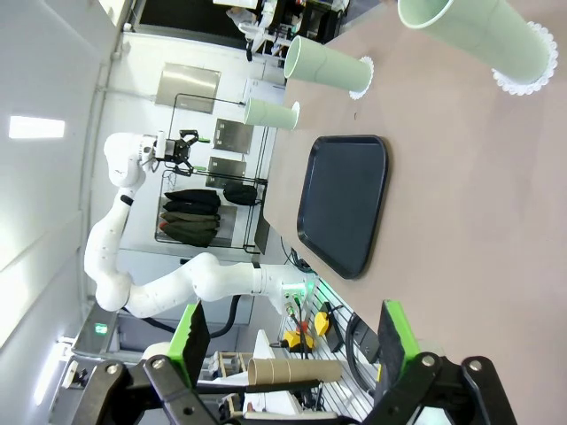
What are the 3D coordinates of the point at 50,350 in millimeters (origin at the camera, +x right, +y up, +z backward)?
(-2746, -1484, -2819)

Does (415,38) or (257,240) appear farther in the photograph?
(257,240)

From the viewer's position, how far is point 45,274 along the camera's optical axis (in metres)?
2.728

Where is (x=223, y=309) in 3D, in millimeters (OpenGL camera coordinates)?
(-889, -1237, -4436)

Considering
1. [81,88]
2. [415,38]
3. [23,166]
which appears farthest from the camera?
[81,88]

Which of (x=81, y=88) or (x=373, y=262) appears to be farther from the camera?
(x=81, y=88)

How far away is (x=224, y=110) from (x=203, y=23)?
131.5 cm

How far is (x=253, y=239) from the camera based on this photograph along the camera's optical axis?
4.784 meters

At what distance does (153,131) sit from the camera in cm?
388.3

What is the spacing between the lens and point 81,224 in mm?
3634

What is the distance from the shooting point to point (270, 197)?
3.770 ft

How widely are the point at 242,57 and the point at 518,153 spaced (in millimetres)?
4379

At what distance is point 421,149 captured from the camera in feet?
1.426

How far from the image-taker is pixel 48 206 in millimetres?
2692

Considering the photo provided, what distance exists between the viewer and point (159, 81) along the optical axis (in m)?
3.725

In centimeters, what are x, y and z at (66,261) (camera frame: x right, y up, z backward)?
(-270.6, -47.3, -330.4)

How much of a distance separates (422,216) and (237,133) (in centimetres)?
409.2

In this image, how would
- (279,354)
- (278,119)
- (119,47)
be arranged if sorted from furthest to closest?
(119,47) → (279,354) → (278,119)

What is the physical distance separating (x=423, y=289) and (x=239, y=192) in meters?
3.941

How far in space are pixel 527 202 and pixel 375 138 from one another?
1.008 ft

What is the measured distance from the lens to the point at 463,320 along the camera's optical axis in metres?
0.324

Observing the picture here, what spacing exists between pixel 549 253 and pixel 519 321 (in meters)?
0.075

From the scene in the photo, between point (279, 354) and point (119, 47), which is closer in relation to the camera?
point (279, 354)
